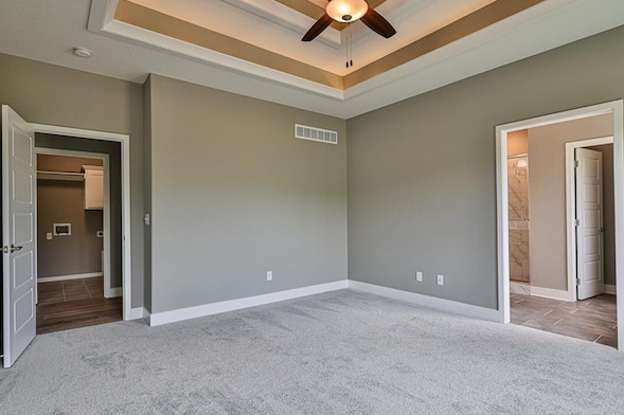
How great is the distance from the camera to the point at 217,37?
385 cm

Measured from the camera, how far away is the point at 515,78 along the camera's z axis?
370 cm

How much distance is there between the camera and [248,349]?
10.3 feet

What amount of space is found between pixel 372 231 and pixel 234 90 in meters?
2.87

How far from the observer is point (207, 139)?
4403 mm

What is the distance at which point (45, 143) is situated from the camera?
4.89 m

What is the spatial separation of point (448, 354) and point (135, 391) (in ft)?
8.22

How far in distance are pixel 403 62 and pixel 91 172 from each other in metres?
5.79

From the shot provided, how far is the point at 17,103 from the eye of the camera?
3613mm

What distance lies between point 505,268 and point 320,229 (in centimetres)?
270

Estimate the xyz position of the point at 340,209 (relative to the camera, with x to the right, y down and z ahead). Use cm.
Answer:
(49, 3, 579)

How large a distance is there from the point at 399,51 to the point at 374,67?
1.41 ft

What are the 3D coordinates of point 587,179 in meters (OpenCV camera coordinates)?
(4.06, -0.41, 4.93)

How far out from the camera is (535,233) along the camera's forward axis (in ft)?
16.9

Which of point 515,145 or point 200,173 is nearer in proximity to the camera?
point 200,173

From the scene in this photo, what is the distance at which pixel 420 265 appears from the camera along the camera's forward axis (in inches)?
183

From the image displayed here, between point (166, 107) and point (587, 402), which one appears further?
point (166, 107)

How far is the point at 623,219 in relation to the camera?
2938mm

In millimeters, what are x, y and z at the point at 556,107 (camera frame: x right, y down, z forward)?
(2451, -1000, 3376)

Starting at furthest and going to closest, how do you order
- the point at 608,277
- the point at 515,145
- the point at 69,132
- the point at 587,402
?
the point at 515,145, the point at 608,277, the point at 69,132, the point at 587,402

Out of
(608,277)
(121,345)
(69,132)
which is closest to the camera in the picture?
(121,345)

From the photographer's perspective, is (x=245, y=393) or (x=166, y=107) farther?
(x=166, y=107)

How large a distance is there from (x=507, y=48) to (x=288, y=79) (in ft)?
7.99
